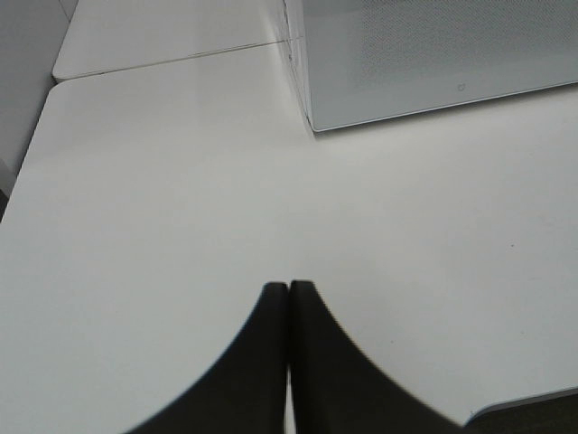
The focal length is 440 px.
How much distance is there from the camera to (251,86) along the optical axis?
64.6cm

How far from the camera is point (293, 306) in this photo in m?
0.101

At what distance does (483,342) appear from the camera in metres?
0.365

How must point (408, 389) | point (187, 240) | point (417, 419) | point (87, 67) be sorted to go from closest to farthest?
point (417, 419) → point (408, 389) → point (187, 240) → point (87, 67)

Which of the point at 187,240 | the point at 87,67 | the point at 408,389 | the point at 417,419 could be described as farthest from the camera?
the point at 87,67

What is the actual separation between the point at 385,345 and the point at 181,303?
0.621 ft

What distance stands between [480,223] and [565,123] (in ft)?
0.619

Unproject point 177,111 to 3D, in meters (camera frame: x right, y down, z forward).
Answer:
(-0.154, -0.120, 0.627)

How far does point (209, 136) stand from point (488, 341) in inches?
15.50

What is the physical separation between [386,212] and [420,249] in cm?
5.4

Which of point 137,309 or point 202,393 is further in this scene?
point 137,309

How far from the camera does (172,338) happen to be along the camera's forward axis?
39.8 centimetres

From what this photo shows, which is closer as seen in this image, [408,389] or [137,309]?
[408,389]

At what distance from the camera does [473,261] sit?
1.358ft

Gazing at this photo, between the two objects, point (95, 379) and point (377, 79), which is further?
point (377, 79)

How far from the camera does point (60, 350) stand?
404mm

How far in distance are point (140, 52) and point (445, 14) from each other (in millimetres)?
506

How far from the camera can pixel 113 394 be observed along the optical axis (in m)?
0.371

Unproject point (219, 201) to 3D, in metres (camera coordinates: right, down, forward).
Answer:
(-0.076, 0.004, 0.503)

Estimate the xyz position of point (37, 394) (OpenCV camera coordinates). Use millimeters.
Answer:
(-210, 166, 378)

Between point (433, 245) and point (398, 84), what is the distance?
0.188 metres

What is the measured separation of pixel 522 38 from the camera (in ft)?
1.576

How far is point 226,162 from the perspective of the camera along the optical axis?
1.790 feet
